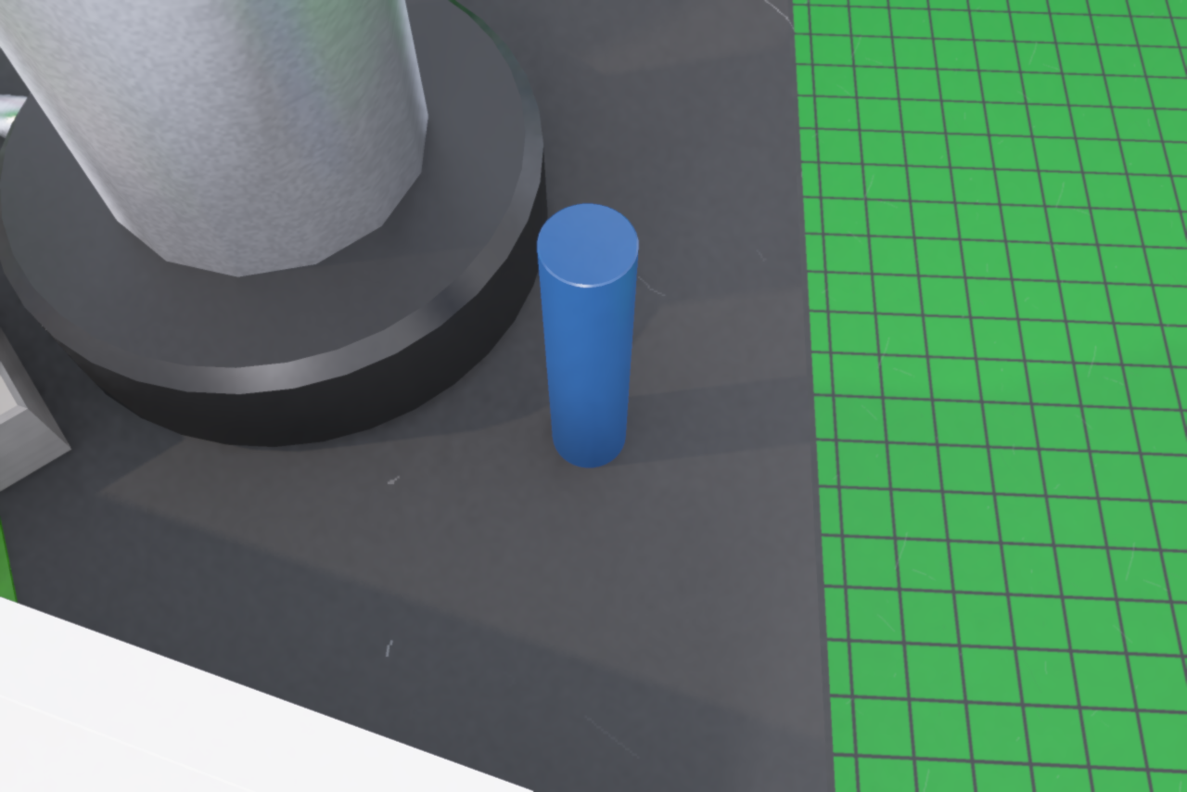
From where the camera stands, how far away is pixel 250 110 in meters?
0.185

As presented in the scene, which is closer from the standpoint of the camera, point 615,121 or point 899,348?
point 615,121

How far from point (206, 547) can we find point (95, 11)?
0.120 meters

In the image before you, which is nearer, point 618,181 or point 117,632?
point 117,632

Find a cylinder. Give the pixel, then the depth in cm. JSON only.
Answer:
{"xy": [588, 328], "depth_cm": 18.7}

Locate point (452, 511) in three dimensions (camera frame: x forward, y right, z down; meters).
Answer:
(0.240, -0.032, 0.026)

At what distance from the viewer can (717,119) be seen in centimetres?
29.2

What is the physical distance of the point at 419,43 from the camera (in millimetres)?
258

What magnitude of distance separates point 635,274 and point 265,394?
0.087 meters

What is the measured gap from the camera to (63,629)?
0.152 metres

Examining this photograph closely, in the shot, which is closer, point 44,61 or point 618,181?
point 44,61

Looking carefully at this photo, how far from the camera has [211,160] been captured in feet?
0.637

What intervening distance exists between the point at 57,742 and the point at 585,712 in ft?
0.354

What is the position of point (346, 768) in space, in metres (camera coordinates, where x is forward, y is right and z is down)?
(0.143, -0.034, 0.051)

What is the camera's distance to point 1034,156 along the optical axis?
1.100 meters

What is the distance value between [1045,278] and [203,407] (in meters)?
0.971

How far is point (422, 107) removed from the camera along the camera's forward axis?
23.9 cm

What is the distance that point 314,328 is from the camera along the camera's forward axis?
22.1 cm
